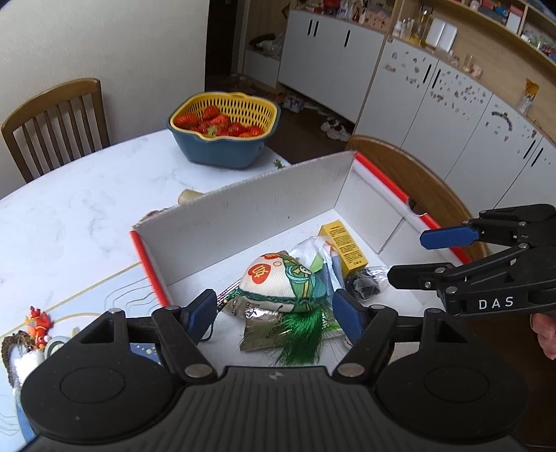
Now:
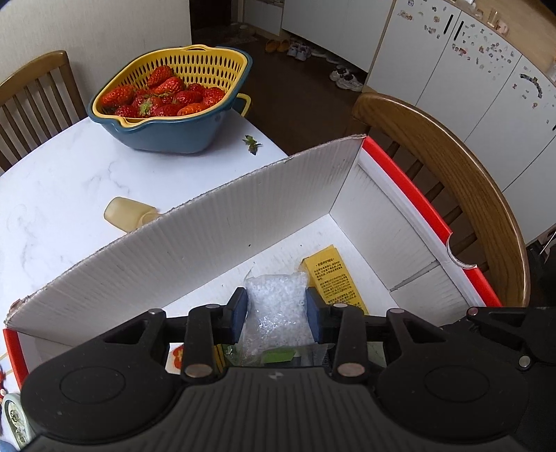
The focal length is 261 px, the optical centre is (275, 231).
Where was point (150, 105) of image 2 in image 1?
[216, 129]
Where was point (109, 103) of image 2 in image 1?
[183, 124]
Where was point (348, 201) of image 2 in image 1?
[347, 196]
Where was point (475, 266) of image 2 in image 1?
[425, 213]
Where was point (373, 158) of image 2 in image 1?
[363, 165]
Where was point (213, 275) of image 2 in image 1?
[263, 237]
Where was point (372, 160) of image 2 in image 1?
[363, 166]
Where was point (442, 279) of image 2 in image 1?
[409, 229]
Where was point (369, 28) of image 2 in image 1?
[357, 81]
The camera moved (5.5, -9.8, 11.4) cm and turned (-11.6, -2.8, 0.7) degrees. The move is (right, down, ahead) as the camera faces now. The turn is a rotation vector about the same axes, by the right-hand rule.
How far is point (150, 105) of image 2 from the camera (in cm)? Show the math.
Same point in image 1: (216, 129)
Lens distortion: too large to triangulate
Depth by eye ~ 23.0 cm
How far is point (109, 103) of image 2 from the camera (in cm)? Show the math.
Same point in image 1: (183, 124)
Lens distortion: too large to triangulate
Depth by eye ~ 22.4 cm
